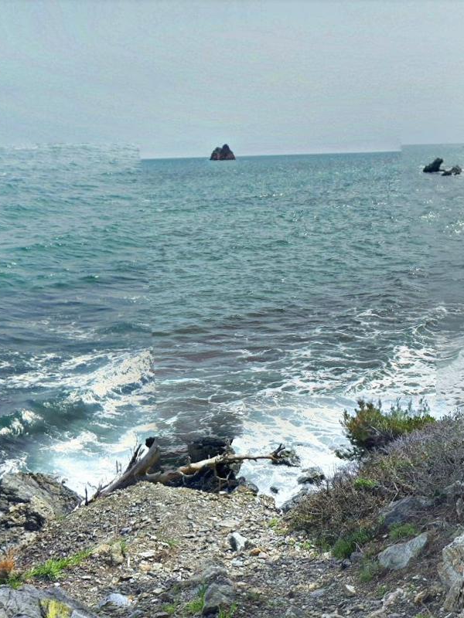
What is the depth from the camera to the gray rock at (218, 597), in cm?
552.7
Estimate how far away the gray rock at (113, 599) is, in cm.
599.6
